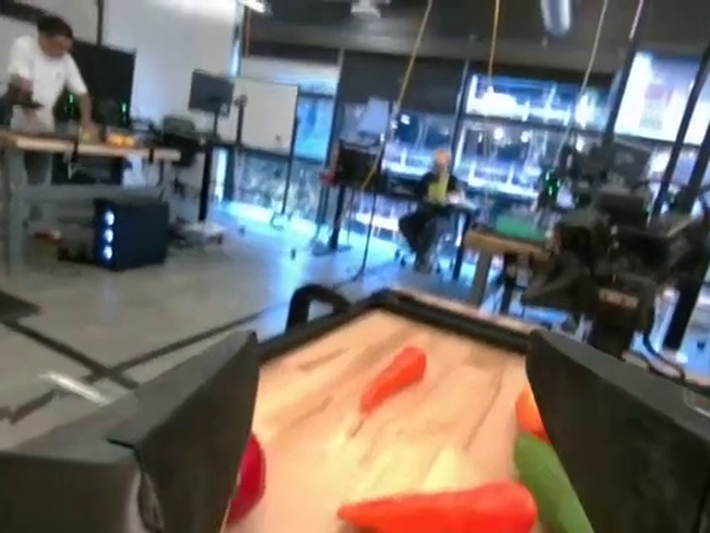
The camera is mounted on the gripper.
Measured from the camera, the surface at (x=327, y=253) is 5.14 meters away.
Between the surface at (x=604, y=73) and the surface at (x=315, y=79), the lens is nearest to the surface at (x=604, y=73).
The straight-line distance between the surface at (x=203, y=42) and the surface at (x=604, y=73) is 3.93 meters.
Measured from the camera, the surface at (x=379, y=400) is 0.52 meters away.
Between the surface at (x=642, y=433) and the surface at (x=259, y=267), the one closer to the camera is the surface at (x=642, y=433).
From the viewpoint of this photo, the surface at (x=203, y=42) is 5.01 meters away.
The distance from the surface at (x=327, y=253) to the surface at (x=315, y=79) is 1.87 meters.
A straight line from the surface at (x=379, y=400) to the surface at (x=642, y=433) would be 0.47 meters long.
